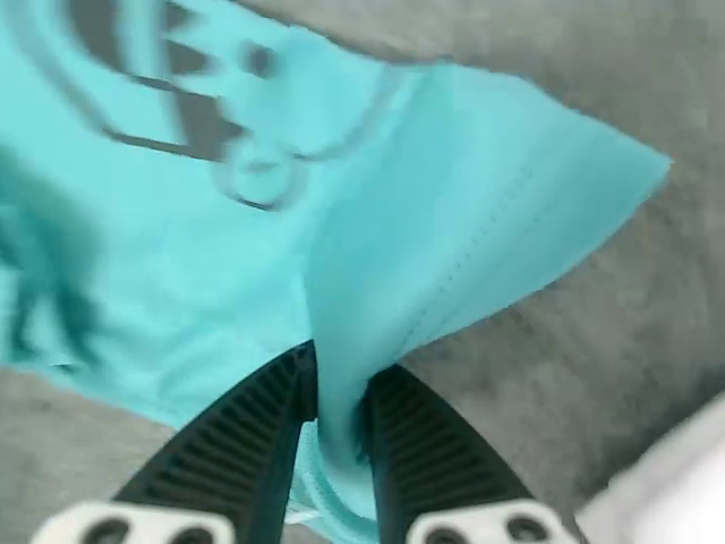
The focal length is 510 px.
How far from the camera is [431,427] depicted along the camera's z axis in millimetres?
101

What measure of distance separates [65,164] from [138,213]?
0.089 feet

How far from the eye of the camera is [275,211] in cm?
17.2

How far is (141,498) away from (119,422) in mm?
139

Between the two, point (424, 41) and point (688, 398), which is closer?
point (424, 41)

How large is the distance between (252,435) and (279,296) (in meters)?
0.085

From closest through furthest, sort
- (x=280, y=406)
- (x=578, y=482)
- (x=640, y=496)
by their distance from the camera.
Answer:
(x=280, y=406), (x=640, y=496), (x=578, y=482)

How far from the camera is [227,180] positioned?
0.559ft

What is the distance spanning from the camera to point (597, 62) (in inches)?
7.11

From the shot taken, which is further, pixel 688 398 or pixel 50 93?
pixel 688 398

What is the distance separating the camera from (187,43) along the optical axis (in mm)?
171

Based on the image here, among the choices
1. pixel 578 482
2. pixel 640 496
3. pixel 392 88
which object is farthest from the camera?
pixel 578 482

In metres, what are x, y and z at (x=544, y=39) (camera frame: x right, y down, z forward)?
(0.059, -0.081, 0.178)

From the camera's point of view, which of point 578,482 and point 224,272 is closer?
point 224,272

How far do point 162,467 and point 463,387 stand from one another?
0.139 m

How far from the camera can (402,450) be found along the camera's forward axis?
95mm

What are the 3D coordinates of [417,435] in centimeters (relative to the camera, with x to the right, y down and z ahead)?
(0.9, 3.1, 9.9)

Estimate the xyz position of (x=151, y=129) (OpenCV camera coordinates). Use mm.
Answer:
(-72, -46, 166)

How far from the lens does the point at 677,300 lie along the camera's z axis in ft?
0.657

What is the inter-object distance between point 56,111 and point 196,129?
0.147 feet

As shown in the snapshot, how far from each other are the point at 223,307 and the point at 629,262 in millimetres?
152

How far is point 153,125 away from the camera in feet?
0.545

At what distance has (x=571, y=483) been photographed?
0.215 meters
